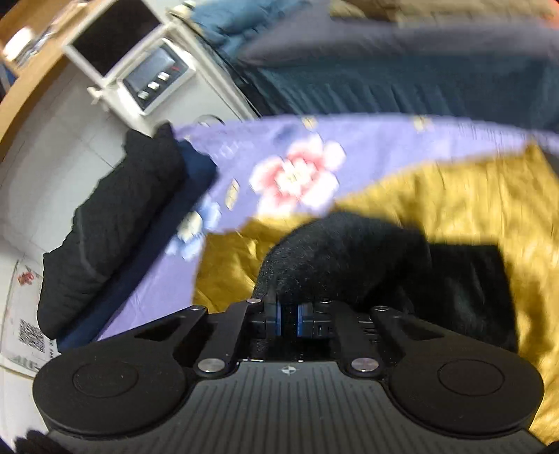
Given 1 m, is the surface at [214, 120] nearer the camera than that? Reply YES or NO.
YES
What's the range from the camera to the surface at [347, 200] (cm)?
roughly 28.8 cm
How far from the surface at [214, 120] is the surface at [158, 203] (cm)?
roughly 53.5 cm
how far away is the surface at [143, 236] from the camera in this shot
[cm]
roughly 39.3 cm
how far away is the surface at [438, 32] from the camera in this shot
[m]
roughly 0.420 m
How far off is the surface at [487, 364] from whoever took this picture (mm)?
roughly 45 mm
